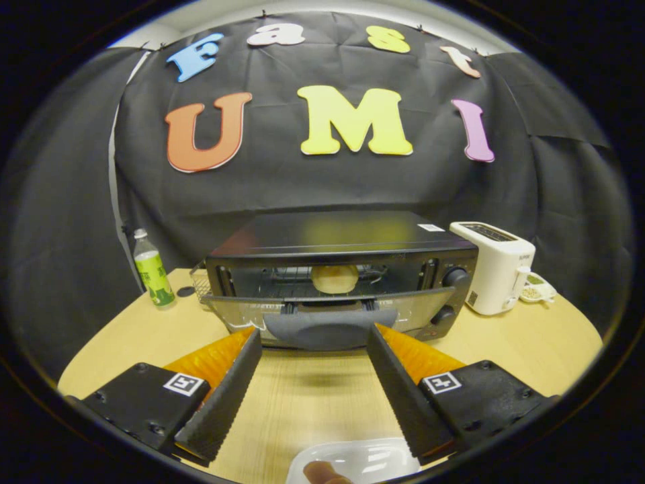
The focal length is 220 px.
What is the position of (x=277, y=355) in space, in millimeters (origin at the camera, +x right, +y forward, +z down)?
(-67, 287, 196)

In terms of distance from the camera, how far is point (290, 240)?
252 mm

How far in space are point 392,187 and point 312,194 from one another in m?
0.234

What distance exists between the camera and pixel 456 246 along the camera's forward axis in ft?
0.709

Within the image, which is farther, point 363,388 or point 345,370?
point 345,370

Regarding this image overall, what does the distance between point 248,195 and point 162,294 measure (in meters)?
0.374

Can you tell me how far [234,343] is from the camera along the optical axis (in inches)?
4.46

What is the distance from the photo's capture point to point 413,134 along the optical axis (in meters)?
0.586

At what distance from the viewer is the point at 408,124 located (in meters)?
0.581

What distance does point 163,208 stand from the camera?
22.35 inches

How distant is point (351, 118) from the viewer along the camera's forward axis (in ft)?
1.885

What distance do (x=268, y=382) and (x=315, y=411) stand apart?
0.268ft

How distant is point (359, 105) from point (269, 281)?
65.4cm

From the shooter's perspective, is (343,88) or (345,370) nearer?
(345,370)

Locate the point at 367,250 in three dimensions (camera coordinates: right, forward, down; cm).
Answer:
(4.5, 21.7, 0.9)

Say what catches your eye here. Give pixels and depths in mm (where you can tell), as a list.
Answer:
- black toaster oven (342, 255): 214 mm
- white toaster (494, 265): 294 mm
- grey handle (330, 328)
- green-labelled bottle (153, 270): 348 mm
- clear plastic tray (360, 462)
- wooden table (309, 396): 207 mm

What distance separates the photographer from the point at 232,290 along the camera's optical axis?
243 millimetres

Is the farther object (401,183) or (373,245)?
(401,183)
